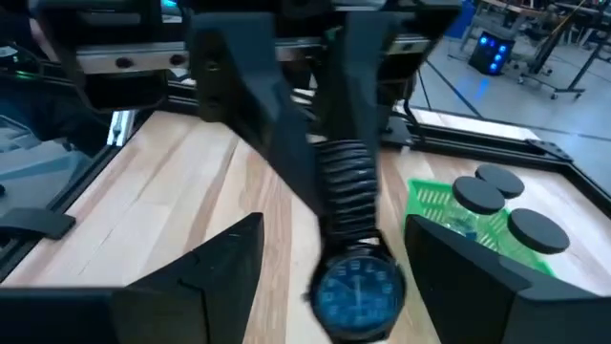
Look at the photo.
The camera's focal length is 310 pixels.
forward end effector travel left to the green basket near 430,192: 9.6 inches
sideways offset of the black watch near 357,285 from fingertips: 0.3 inches right
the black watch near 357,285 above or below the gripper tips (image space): below
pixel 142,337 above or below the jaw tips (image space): below
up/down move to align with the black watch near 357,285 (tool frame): 0.7 inches down
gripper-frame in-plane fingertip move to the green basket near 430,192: 5.4 inches right, 3.8 inches down
